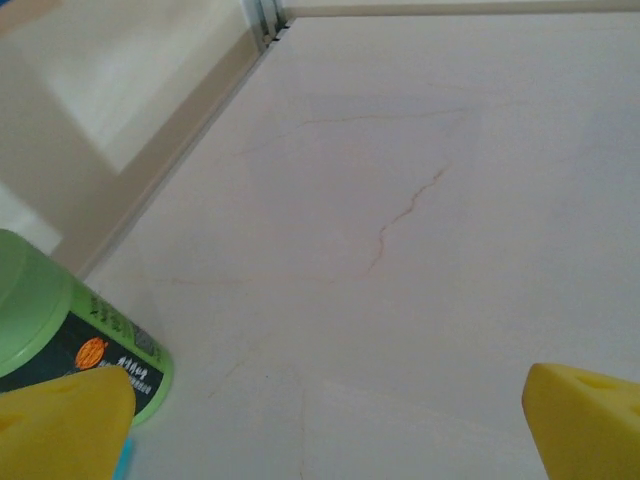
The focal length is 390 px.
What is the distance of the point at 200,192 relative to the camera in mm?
306

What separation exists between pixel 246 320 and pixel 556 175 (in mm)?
216

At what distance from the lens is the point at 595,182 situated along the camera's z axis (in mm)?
243

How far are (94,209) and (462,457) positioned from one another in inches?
12.98

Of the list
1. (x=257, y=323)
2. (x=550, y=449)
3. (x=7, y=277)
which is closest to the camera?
(x=550, y=449)

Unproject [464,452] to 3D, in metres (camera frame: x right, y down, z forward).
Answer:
(0.063, 0.093, 0.171)

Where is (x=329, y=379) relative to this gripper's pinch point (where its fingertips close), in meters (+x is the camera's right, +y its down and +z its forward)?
(0.003, 0.037, 0.108)

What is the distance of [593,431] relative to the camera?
0.231ft

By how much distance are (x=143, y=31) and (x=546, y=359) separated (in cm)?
40.2

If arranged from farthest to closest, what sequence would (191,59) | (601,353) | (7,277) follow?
(191,59) → (601,353) → (7,277)

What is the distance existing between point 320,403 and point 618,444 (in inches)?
5.80

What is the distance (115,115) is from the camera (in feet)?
1.129

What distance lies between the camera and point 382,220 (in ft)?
0.843

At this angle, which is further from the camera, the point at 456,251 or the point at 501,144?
the point at 501,144

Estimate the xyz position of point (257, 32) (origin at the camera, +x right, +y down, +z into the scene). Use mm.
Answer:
(-79, -259, 489)

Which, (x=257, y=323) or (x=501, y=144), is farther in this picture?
(x=501, y=144)

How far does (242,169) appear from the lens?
0.314 meters

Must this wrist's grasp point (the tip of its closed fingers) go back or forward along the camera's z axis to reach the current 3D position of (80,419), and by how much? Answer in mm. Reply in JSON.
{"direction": "back", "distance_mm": 18}

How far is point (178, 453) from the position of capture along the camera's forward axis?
0.193 m

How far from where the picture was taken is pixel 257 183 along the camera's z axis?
0.301m

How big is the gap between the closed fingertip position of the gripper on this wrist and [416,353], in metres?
0.120

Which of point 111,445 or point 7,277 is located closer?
point 111,445

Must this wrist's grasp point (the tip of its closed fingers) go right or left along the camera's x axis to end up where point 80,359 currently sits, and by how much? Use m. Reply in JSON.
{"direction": "left", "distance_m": 0.102}

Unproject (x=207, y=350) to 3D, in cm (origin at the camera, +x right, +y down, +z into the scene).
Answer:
(-6.5, 6.3, 22.4)

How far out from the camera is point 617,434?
0.213 feet

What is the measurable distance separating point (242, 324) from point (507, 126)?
233 mm

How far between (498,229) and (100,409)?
22.2cm
